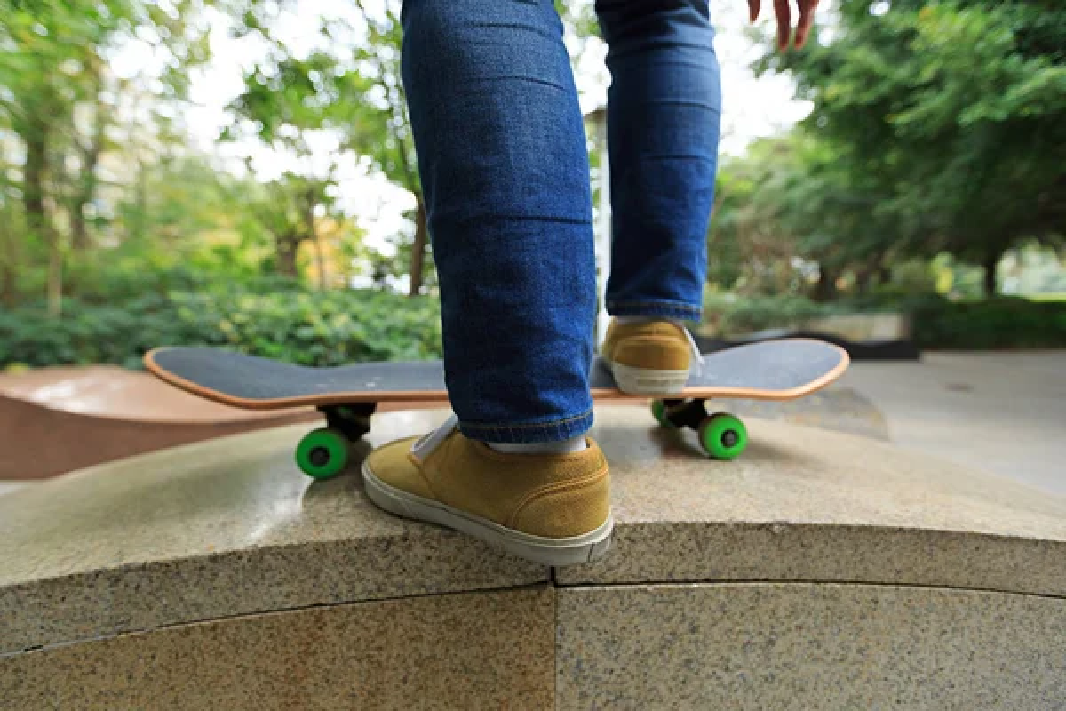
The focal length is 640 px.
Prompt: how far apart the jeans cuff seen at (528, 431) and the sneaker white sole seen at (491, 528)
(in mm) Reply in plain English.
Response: The vector from the jeans cuff seen at (528, 431) to the sneaker white sole seen at (491, 528) has a length of 113 millimetres.

